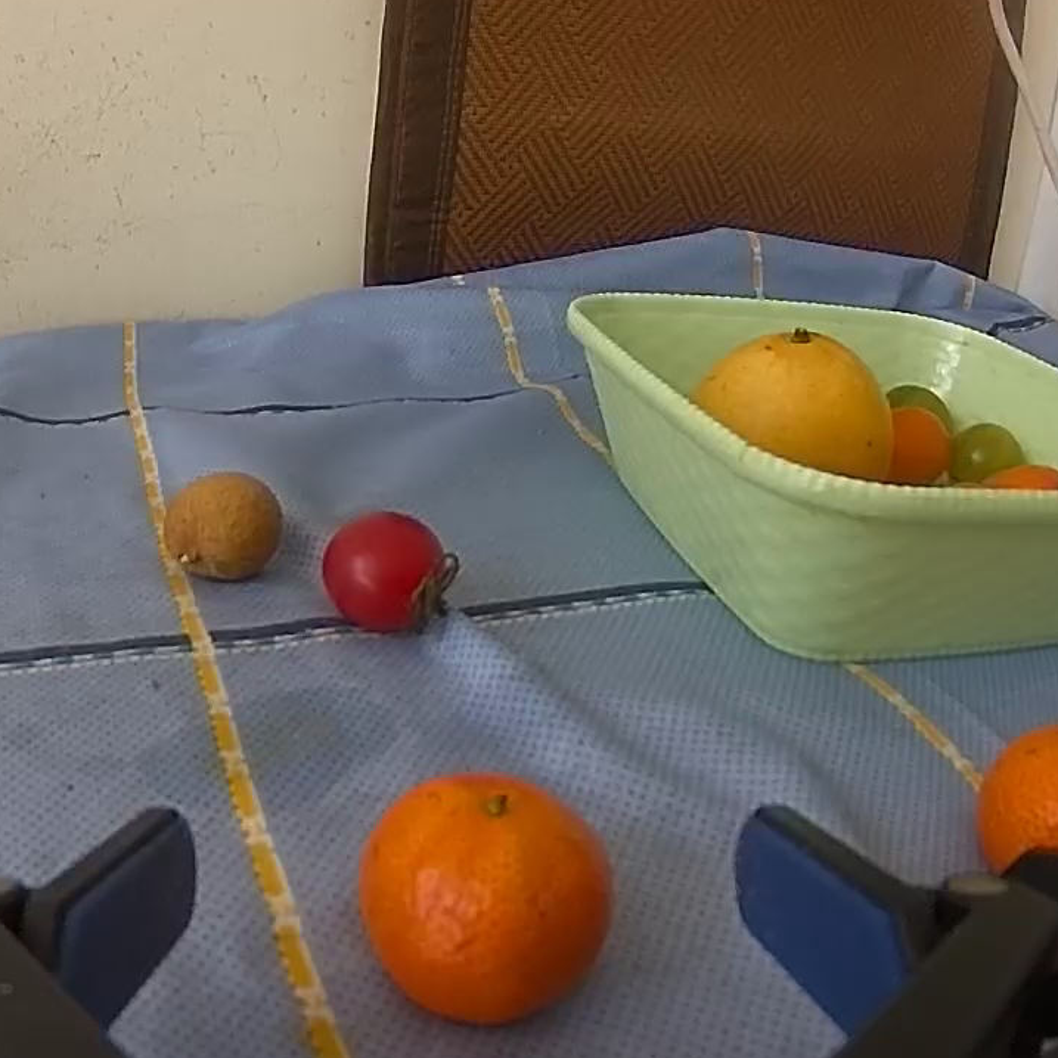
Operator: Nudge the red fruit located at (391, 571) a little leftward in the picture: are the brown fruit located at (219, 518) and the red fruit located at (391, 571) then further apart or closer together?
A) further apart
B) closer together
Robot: B
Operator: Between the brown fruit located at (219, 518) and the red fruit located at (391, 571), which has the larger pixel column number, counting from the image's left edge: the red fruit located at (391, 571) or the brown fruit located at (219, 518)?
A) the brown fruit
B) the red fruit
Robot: B
